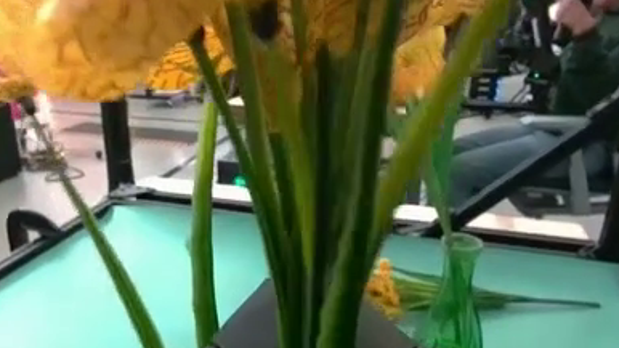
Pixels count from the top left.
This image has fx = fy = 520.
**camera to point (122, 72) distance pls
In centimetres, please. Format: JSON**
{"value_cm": 7.9}

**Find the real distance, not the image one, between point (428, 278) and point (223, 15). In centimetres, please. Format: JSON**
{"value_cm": 57.5}

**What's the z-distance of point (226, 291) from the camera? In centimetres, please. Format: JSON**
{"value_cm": 60.9}

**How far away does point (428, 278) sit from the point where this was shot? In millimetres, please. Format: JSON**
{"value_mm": 614}

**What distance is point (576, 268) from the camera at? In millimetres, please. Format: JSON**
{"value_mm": 673}

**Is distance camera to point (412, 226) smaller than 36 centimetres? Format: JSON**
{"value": false}

